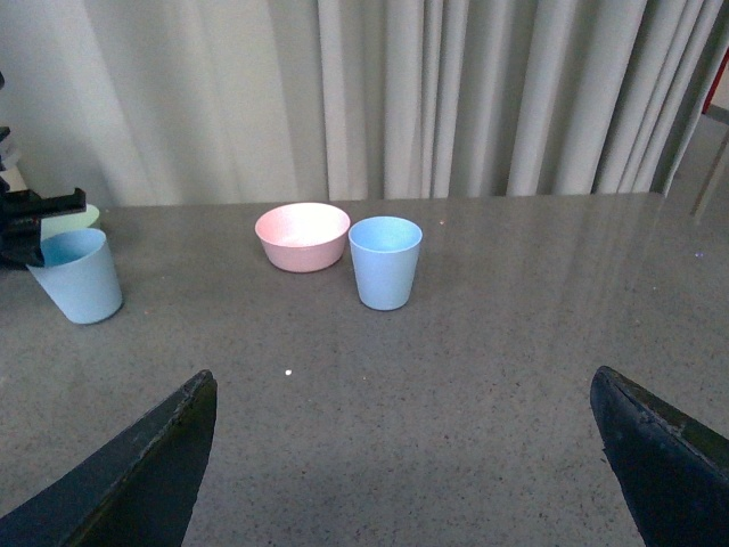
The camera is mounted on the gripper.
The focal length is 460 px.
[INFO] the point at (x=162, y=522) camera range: 0.077 m
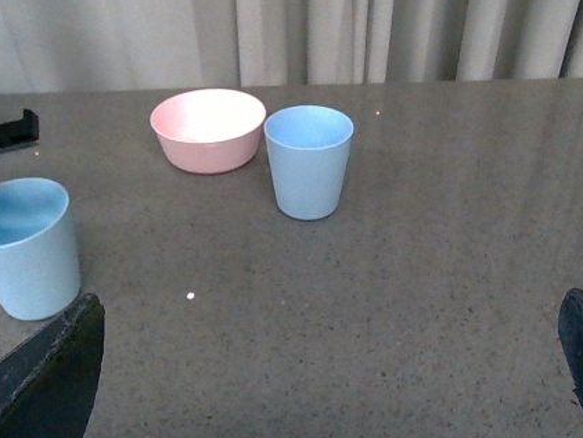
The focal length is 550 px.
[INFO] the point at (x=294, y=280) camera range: 0.440 m
